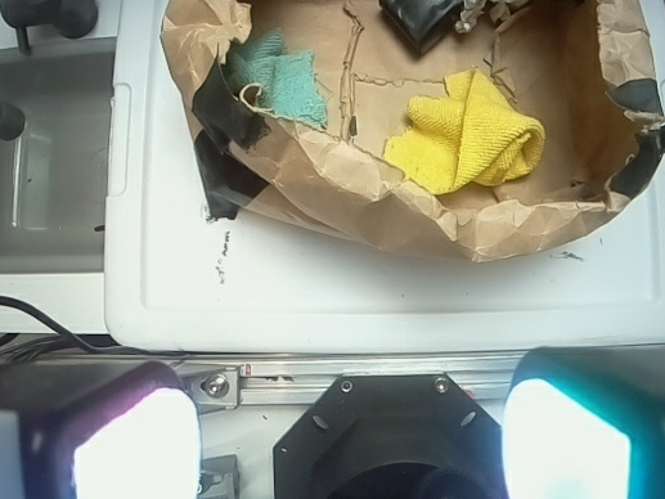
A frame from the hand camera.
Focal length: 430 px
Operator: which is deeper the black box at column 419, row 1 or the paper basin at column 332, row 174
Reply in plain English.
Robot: The black box.
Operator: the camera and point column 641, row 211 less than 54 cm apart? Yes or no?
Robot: Yes.
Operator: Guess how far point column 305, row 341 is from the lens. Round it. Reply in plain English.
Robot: About 28 cm from the camera.
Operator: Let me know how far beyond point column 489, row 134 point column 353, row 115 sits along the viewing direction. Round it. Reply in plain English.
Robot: My estimate is 5 cm.
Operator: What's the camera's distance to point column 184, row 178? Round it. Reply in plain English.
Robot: I'd say 29 cm.
